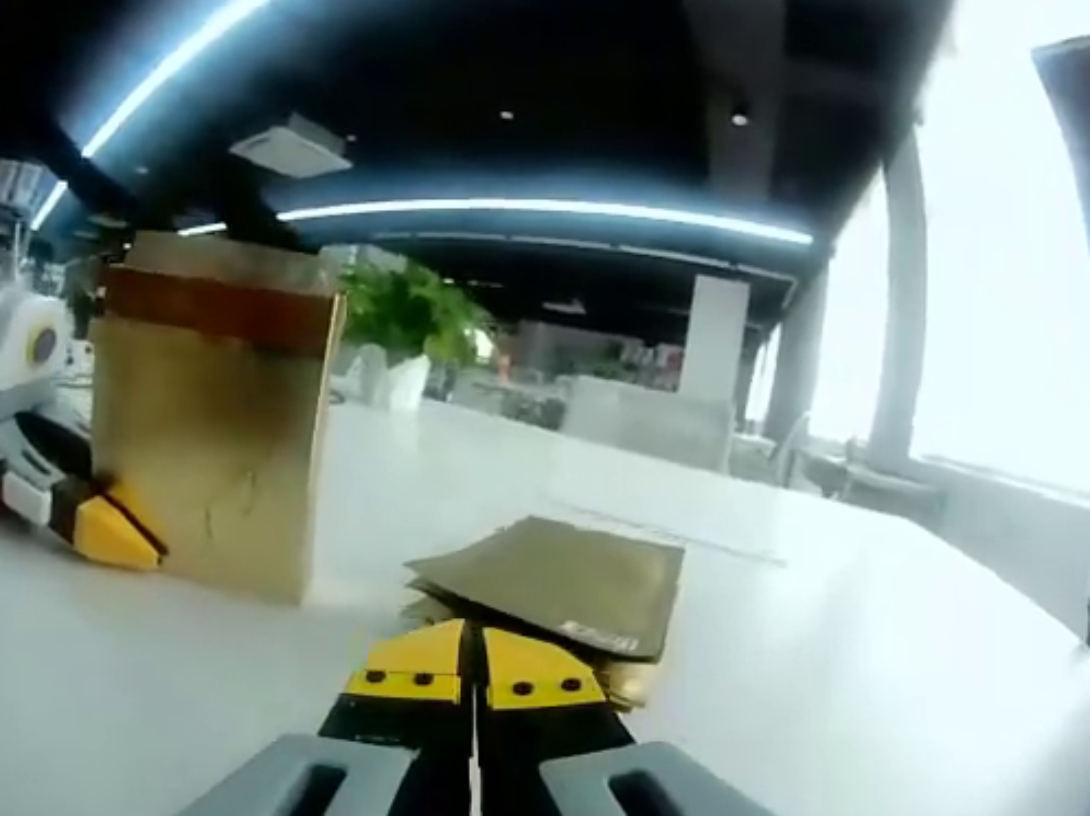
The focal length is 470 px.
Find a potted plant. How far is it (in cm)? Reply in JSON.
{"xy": [409, 312], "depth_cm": 90.3}
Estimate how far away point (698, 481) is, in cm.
84.3
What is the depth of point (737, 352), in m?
4.954
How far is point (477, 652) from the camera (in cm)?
9.6
